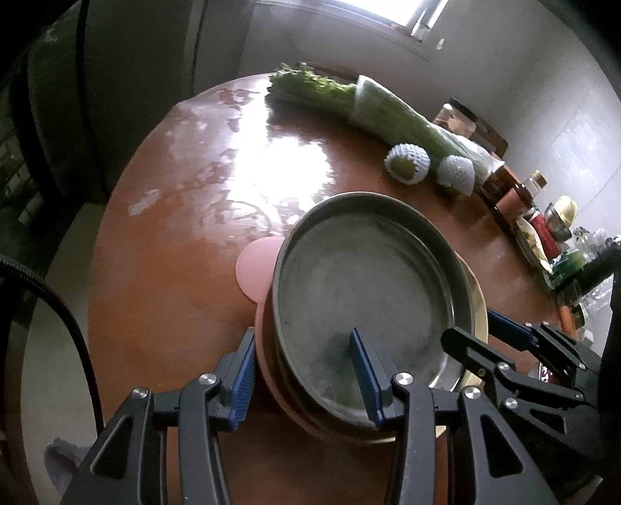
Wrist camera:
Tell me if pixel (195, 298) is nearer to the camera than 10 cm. no
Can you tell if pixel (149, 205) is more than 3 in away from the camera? yes
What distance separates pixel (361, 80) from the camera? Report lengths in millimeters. 256 mm.
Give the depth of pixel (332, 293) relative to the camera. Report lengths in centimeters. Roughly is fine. Estimated at 13 cm.
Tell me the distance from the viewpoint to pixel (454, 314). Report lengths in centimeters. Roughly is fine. Estimated at 15 cm.
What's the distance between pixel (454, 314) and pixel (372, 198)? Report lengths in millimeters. Best guess: 101 mm.
